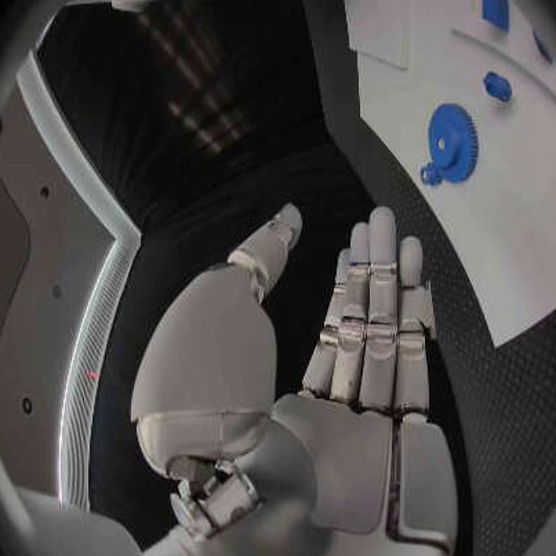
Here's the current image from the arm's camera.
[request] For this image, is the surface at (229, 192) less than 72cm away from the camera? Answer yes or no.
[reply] no
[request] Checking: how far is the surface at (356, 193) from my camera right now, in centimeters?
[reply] 110.7cm
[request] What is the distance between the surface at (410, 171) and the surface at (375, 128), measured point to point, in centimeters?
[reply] 11.4cm
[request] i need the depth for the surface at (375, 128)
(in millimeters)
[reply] 269mm
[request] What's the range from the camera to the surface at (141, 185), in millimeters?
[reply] 1254mm
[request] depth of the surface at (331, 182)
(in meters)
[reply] 1.221m
